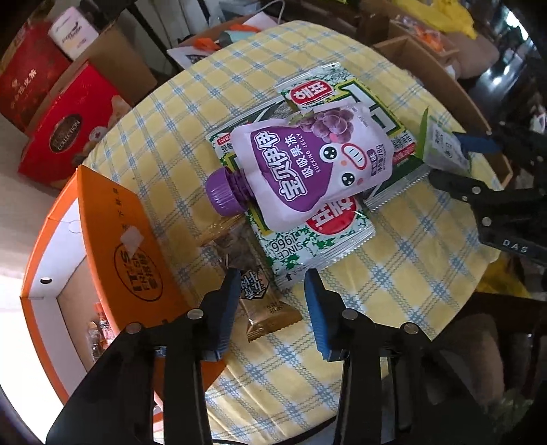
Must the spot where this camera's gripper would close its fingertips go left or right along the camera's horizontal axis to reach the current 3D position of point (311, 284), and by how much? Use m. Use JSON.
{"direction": "right", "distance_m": 0.020}

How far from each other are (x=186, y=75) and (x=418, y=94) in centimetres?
28.0

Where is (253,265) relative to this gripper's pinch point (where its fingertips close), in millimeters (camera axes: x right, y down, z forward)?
(-12, -6, 0)

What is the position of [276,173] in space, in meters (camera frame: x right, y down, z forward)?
(0.003, -0.029, 0.126)

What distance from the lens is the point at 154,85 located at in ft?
1.51

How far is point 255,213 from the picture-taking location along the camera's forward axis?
143 mm

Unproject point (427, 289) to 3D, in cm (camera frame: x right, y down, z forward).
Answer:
(11.9, 5.3, 12.4)

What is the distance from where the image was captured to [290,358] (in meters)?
0.13

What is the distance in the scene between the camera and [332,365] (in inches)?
4.82

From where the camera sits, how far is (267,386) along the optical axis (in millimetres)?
124

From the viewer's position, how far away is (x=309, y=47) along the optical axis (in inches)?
7.59

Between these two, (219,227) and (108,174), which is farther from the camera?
(108,174)

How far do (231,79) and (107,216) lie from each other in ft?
0.61

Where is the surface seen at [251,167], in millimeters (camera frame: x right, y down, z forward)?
(-13, -33, 129)

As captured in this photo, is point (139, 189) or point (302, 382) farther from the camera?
point (139, 189)

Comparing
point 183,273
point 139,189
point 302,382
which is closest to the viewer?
point 302,382

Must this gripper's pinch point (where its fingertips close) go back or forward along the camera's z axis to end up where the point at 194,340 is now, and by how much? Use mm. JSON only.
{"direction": "back", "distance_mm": 66}

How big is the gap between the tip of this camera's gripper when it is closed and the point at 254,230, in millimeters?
32

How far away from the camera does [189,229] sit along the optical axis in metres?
0.16

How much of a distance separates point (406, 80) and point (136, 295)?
0.32 metres

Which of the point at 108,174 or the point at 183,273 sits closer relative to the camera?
the point at 183,273

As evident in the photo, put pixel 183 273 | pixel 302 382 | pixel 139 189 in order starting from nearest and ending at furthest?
pixel 302 382 < pixel 183 273 < pixel 139 189

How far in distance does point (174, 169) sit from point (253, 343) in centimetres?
16.1

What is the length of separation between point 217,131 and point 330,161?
0.350 ft

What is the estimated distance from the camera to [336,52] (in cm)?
18.6

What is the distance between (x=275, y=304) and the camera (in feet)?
0.41

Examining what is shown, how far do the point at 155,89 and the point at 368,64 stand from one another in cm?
58.4
